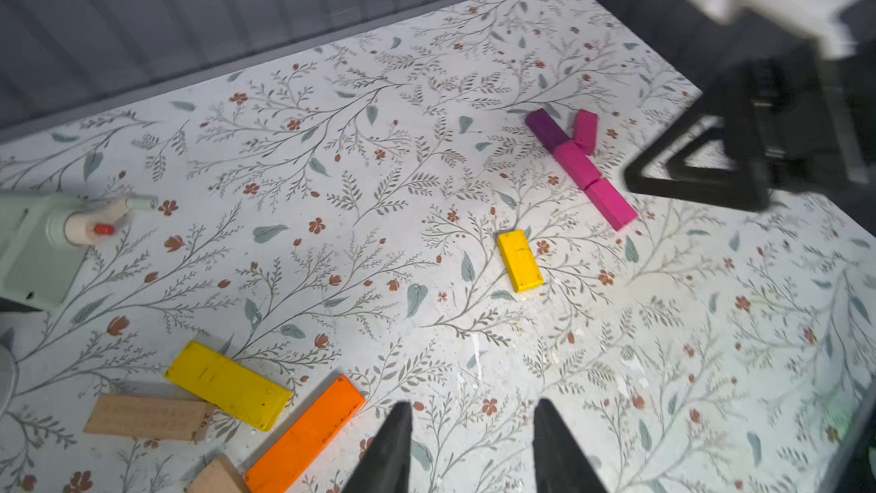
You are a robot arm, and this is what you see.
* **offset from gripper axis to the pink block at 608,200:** Right 16 cm; down 7 cm.
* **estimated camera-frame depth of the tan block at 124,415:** 24 cm.
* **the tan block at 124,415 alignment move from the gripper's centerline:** Left 25 cm; down 14 cm.
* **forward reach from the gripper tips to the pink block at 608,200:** 31 cm.
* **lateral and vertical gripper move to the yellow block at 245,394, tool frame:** Left 17 cm; down 14 cm.
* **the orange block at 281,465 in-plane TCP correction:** Left 14 cm; down 17 cm.
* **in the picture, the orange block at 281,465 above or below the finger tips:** Below.
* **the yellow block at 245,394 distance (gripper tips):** 25 cm.
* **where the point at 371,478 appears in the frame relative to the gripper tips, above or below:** Below.
